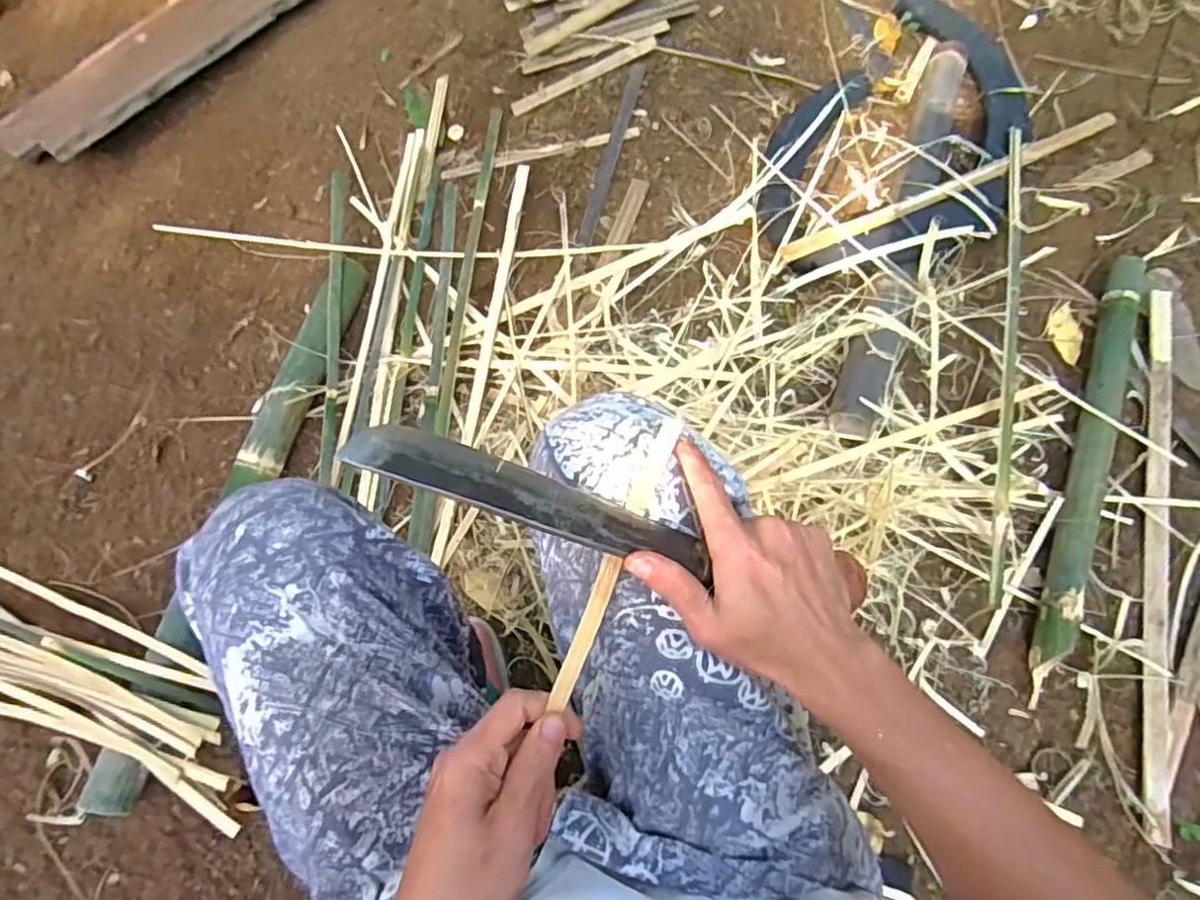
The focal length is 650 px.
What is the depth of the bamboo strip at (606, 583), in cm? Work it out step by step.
Endpoints: (674, 418), (548, 711)
Real size ≈ 19.4 cm
Size in the image = √((674 - 548)² + (711 - 418)²) = 319 px
Distance = focal length · real size / size in the image = 650 · 19.4 / 319 = 39.5 cm
